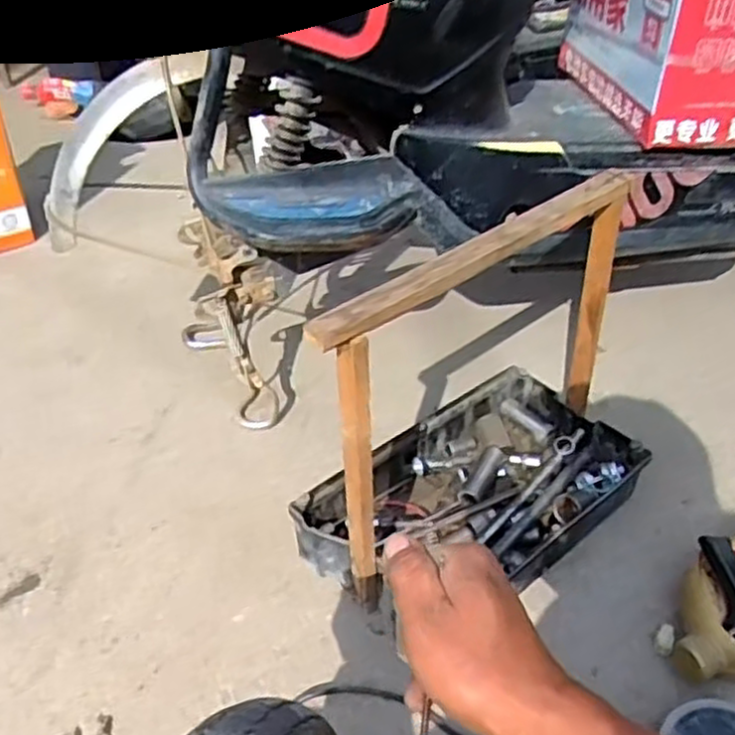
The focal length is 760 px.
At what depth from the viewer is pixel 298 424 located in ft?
3.153

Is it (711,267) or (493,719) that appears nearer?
(493,719)

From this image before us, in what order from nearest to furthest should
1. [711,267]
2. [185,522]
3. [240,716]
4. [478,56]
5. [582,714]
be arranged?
[582,714] < [240,716] < [478,56] < [185,522] < [711,267]

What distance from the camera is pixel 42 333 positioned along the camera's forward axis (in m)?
1.090

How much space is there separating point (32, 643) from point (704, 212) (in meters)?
0.866

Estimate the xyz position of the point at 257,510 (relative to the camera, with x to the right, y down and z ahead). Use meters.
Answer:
(-0.122, 0.162, 0.859)

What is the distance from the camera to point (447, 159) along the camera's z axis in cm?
81.3

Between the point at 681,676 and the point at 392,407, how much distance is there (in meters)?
0.465

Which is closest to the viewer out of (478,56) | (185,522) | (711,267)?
(478,56)

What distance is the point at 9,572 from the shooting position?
2.639ft

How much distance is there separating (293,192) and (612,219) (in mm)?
316

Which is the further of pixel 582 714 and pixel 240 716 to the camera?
pixel 240 716

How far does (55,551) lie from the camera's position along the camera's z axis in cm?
82.5

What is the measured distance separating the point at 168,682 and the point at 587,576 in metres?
0.432

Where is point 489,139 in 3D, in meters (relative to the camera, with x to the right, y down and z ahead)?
(0.130, -0.239, 0.818)

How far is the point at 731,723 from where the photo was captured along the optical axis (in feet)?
2.091

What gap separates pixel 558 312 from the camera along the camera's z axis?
110.3cm

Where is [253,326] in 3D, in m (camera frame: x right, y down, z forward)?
(-0.160, -0.057, 1.110)

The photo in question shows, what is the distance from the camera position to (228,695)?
27.87 inches

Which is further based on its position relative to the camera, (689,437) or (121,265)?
(121,265)

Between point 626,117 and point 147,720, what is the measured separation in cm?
80.4

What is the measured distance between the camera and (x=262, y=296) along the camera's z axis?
2.910 feet

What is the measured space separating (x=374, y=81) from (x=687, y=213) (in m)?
0.410
